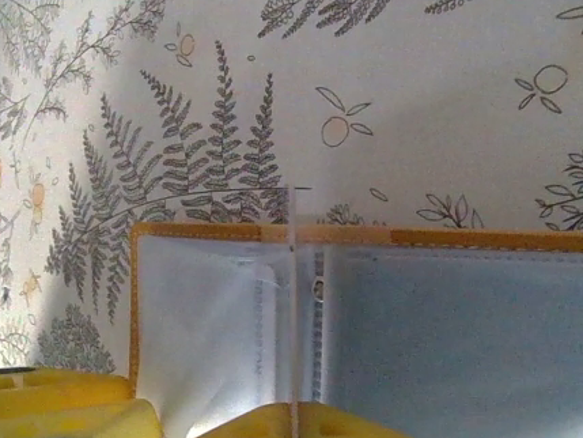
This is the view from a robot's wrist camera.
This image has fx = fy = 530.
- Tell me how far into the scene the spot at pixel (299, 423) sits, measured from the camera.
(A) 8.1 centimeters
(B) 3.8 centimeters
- A
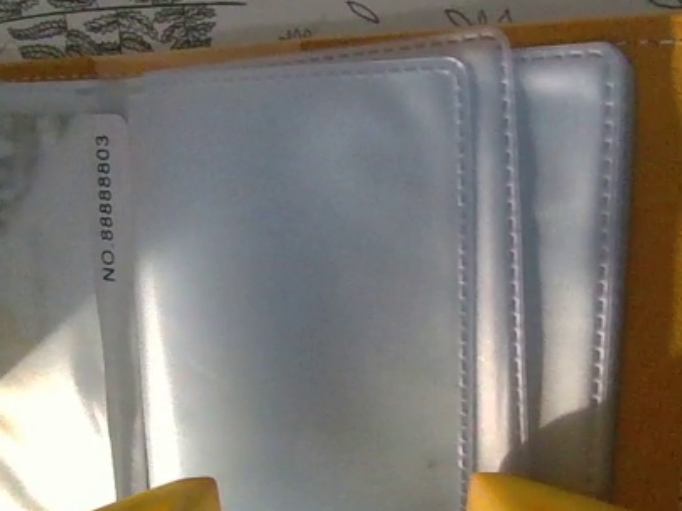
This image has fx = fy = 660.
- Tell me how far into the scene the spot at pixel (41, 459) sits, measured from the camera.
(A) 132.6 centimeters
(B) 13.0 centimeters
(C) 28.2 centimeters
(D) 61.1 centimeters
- B
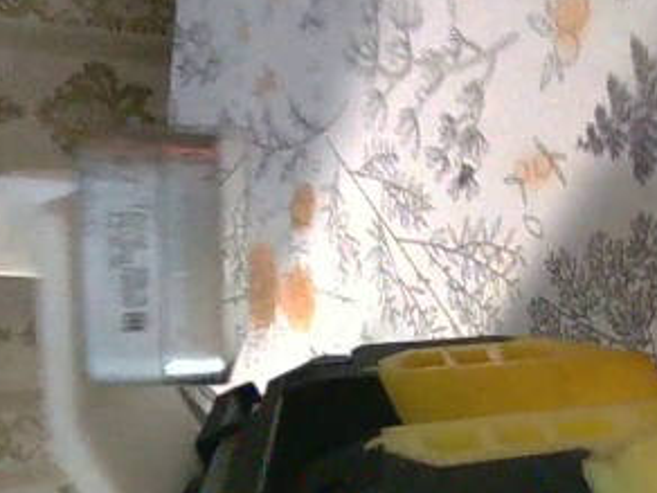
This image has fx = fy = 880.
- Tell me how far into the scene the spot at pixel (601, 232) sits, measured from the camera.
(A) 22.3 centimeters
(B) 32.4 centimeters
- A
